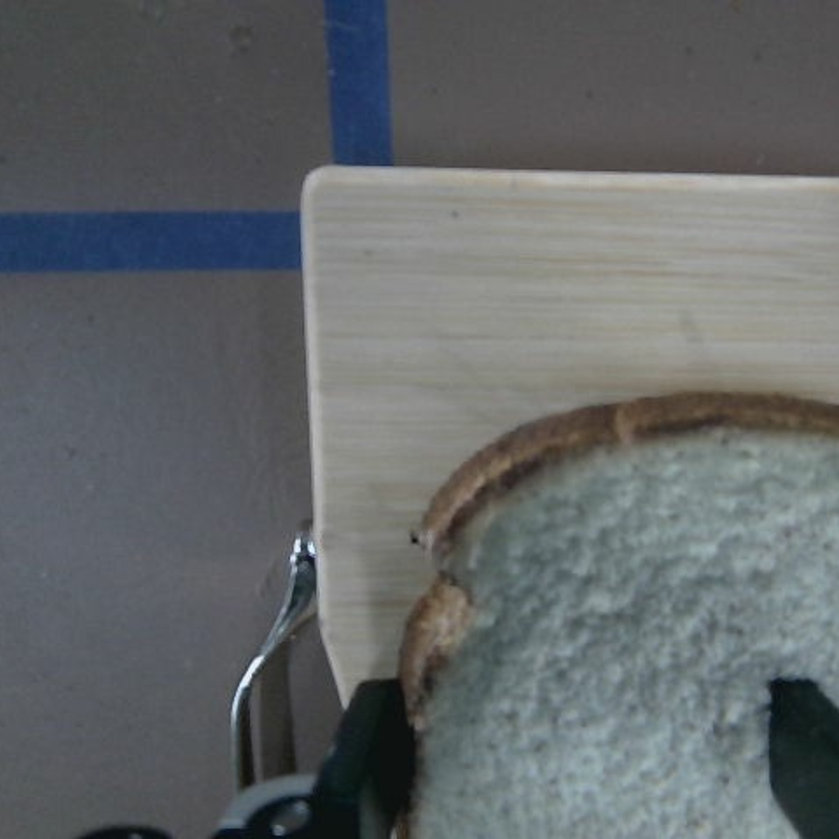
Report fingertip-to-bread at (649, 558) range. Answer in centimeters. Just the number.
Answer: 4.7
